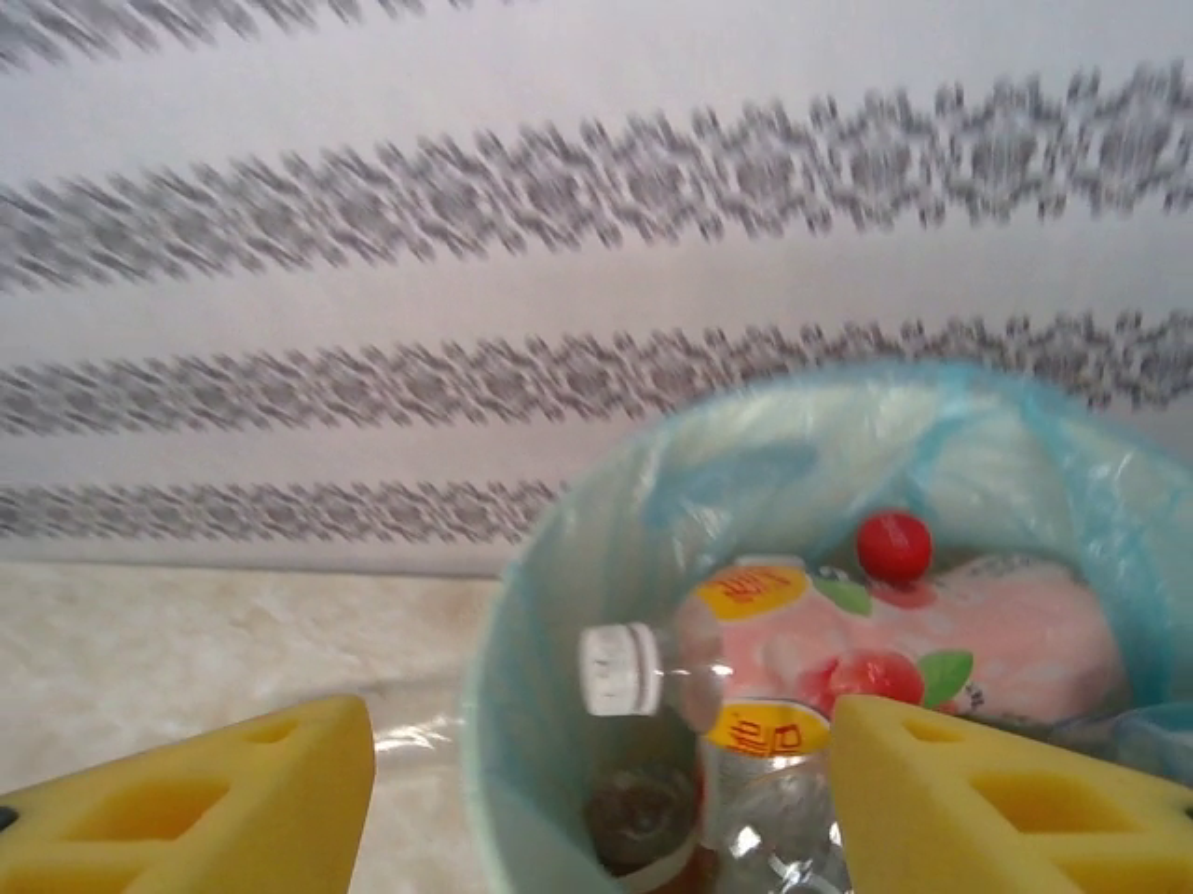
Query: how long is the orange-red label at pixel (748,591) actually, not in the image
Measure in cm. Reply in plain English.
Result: I'd guess 3.7 centimetres.
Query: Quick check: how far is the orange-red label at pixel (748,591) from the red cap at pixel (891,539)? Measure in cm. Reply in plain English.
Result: The distance is about 9.8 centimetres.
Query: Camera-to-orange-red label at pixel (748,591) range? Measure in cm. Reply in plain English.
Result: It's roughly 25.3 centimetres from the lens.
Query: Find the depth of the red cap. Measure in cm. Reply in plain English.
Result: It's roughly 31.5 centimetres from the lens.
